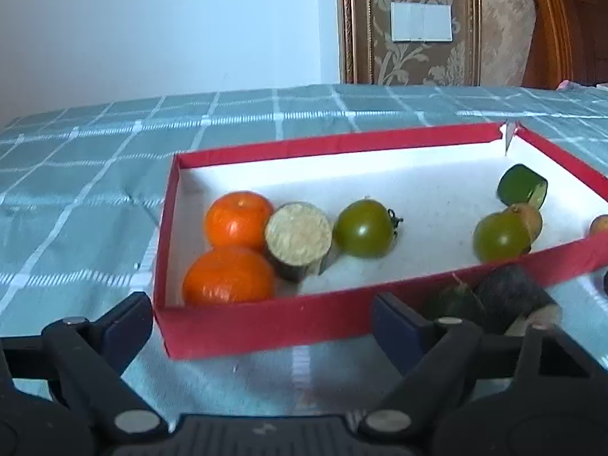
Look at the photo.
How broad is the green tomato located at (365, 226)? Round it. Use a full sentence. The real width of the green tomato located at (365, 226) is roughly 0.03 m.
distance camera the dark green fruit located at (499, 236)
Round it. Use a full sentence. Seen from the camera, the dark green fruit located at (499, 236) lies at a depth of 0.21 m.
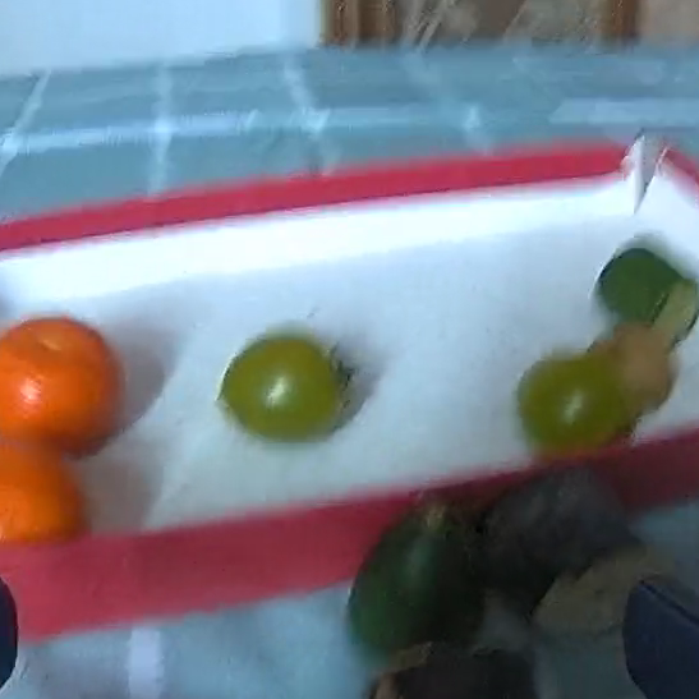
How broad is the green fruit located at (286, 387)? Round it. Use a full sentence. The real width of the green fruit located at (286, 387) is roughly 0.04 m.
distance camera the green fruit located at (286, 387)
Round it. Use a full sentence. Seen from the camera, the green fruit located at (286, 387) lies at a depth of 0.27 m.
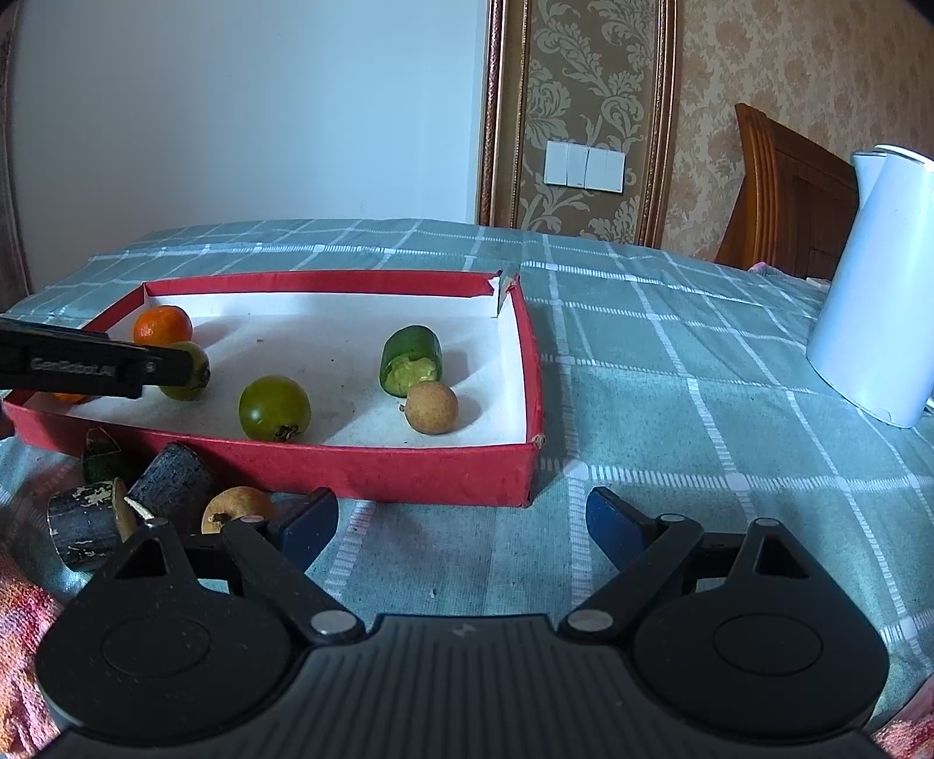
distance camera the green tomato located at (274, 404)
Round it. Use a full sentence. Seen from the camera, the green tomato located at (274, 404) lies at a depth of 0.18 m.
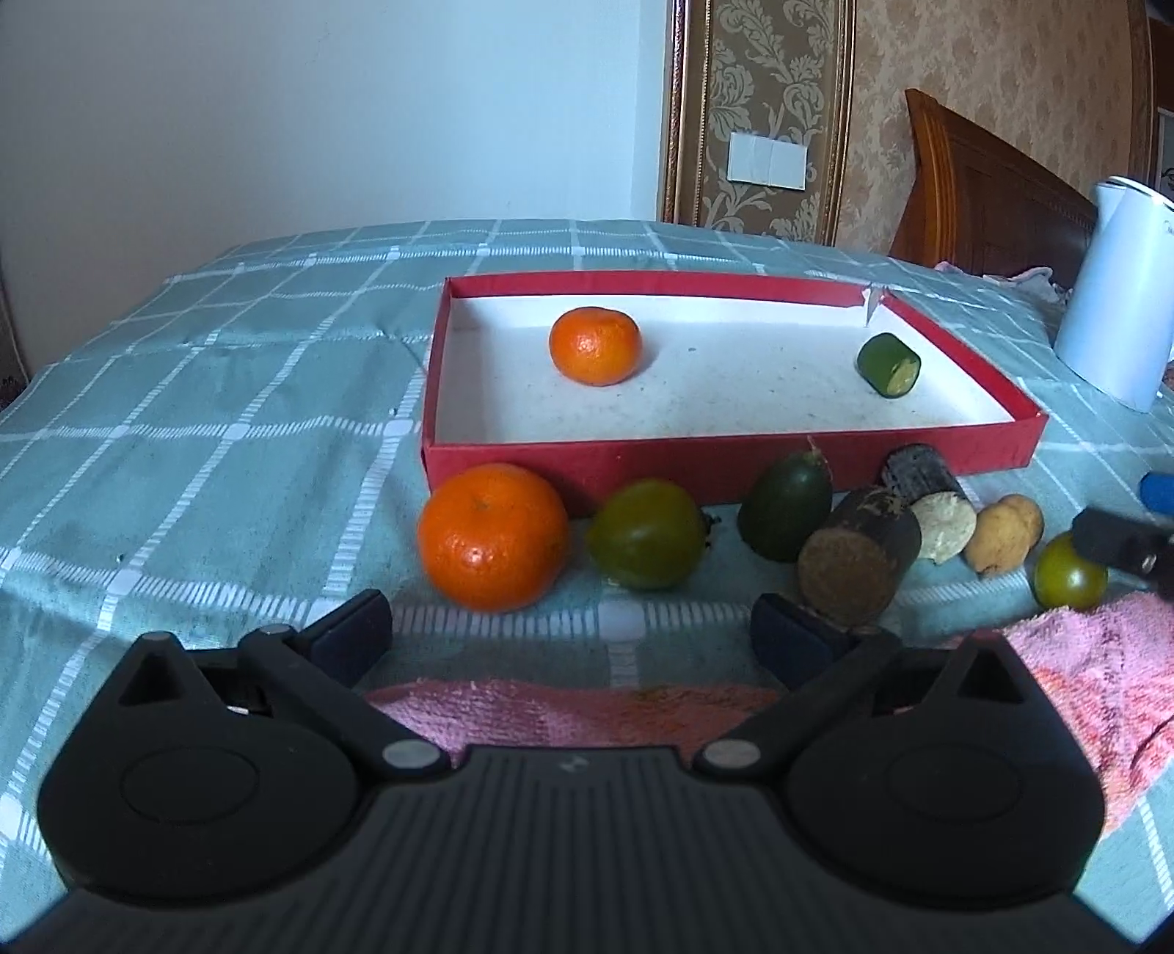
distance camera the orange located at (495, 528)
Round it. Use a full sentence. Seen from the camera, the orange located at (495, 528) lies at a depth of 0.14 m.
